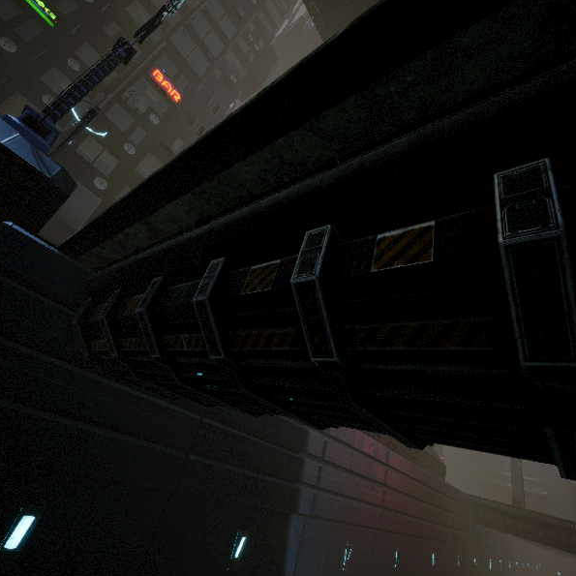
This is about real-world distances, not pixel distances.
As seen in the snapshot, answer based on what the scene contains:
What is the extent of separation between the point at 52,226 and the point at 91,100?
8749mm

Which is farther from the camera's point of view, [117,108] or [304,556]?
[117,108]

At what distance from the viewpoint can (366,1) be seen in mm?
21940

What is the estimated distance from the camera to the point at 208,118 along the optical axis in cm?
2483

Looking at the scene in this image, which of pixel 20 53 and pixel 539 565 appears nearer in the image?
pixel 20 53

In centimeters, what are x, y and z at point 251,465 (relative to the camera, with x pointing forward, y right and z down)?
(925, -112, 536)

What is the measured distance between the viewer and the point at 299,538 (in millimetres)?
10718

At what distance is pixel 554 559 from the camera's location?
60.3 meters

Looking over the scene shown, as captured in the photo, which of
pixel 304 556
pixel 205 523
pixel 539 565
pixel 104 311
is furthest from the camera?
pixel 539 565

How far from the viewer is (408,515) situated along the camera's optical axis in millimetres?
17334

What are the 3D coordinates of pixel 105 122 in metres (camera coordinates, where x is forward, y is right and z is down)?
(17.03, -10.09, -9.09)

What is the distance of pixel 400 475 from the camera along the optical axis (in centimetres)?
1708

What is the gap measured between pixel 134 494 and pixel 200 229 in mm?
6611

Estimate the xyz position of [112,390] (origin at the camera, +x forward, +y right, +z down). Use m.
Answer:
(6.64, -3.82, 2.24)

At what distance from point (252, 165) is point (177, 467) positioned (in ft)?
24.5

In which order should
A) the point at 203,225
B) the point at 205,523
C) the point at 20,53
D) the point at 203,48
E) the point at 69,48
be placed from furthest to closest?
the point at 203,48
the point at 69,48
the point at 20,53
the point at 205,523
the point at 203,225

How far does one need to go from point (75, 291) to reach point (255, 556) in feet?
30.0

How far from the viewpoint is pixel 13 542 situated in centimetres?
523

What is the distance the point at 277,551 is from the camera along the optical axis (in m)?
9.87

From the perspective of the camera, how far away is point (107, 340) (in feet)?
16.1

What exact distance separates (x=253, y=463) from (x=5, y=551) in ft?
18.7

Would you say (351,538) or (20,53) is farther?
(20,53)

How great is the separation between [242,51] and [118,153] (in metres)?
19.3
